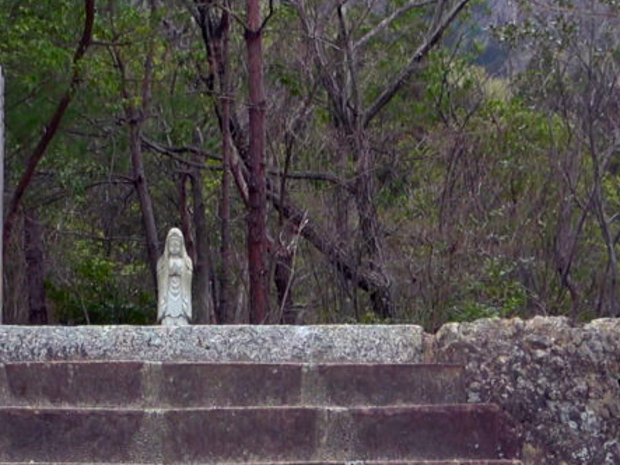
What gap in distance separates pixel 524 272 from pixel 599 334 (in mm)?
7119

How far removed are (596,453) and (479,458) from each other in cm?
100

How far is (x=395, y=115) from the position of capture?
15.0 metres

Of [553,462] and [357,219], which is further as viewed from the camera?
[357,219]

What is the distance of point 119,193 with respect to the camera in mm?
18022

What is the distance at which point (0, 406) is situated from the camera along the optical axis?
5.06m

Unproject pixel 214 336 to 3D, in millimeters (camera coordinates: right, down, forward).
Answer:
(-436, 479, 5676)

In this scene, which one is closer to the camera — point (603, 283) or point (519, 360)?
point (519, 360)

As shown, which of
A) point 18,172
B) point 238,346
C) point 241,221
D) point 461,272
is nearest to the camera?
point 238,346

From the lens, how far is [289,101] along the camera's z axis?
605 inches

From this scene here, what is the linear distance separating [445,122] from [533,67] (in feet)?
5.54

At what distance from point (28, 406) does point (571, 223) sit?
9619 mm

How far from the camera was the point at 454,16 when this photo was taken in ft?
47.5

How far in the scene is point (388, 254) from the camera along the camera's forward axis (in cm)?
1265

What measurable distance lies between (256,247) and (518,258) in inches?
109

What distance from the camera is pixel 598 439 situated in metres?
5.93

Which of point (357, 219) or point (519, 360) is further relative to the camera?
point (357, 219)

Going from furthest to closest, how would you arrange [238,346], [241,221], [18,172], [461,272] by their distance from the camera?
[241,221] > [18,172] > [461,272] > [238,346]

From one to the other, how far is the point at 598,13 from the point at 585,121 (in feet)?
4.95

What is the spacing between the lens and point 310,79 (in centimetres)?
1484

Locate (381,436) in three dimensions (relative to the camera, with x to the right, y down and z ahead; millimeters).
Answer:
(294, 844, 5173)

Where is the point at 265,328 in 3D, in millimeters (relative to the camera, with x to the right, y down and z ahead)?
(-206, 441, 5710)

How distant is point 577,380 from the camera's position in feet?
19.5
